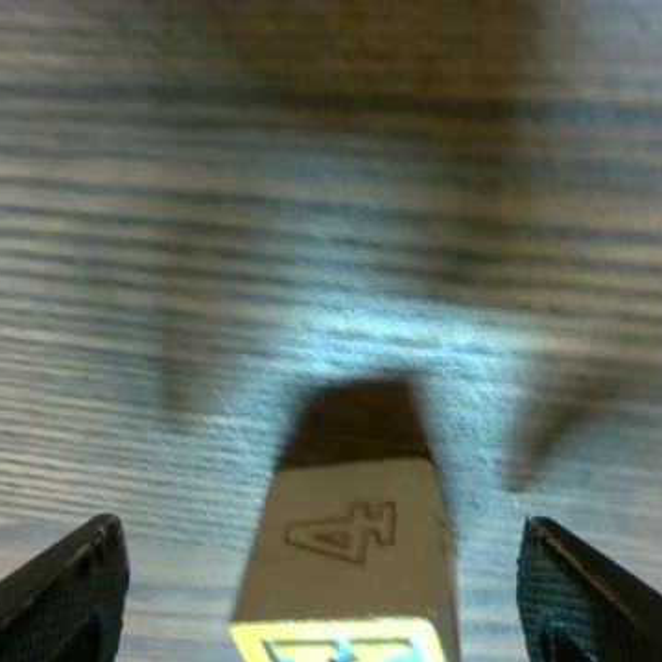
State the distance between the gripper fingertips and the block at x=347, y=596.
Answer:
0.5 inches from the fingertips.
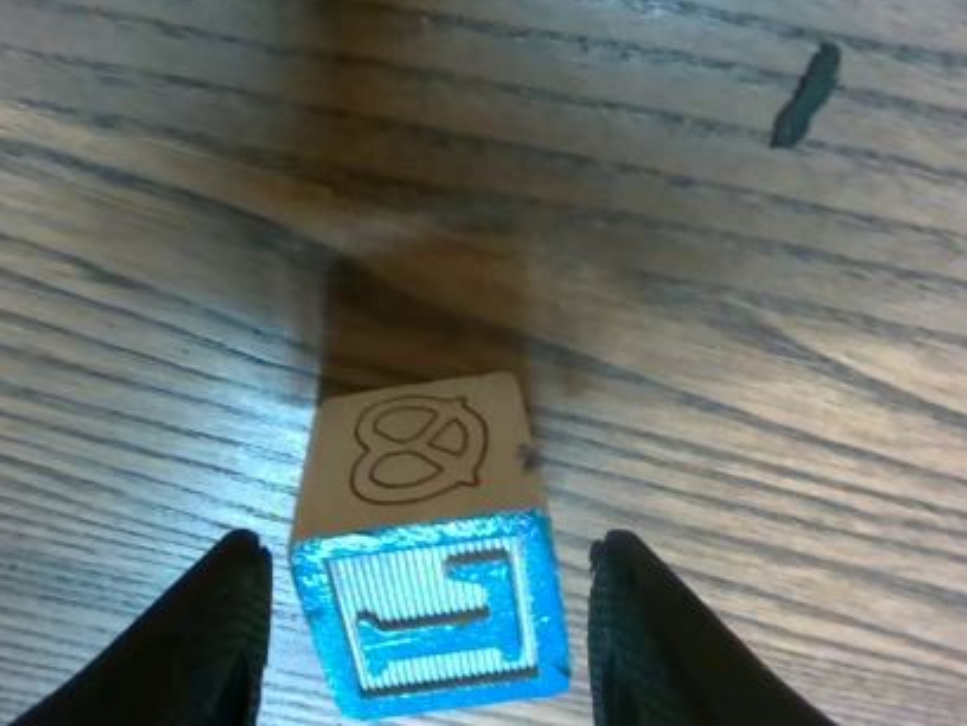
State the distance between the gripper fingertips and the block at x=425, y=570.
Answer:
0.3 inches from the fingertips.
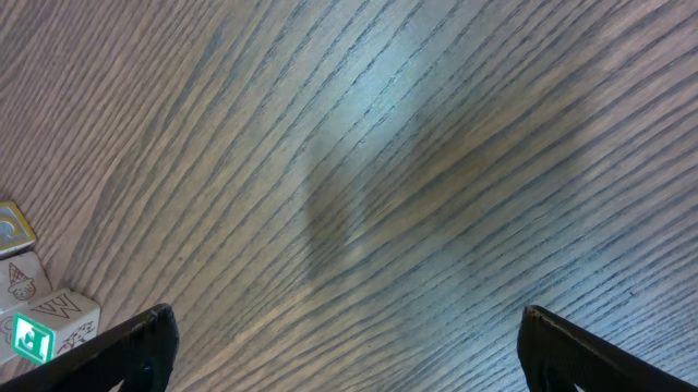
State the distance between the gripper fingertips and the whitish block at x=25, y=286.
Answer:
9.6 inches from the fingertips.
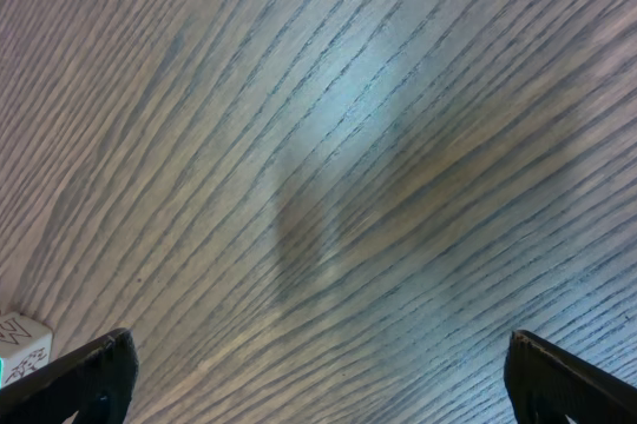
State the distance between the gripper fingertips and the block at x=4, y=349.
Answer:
8.4 inches from the fingertips.
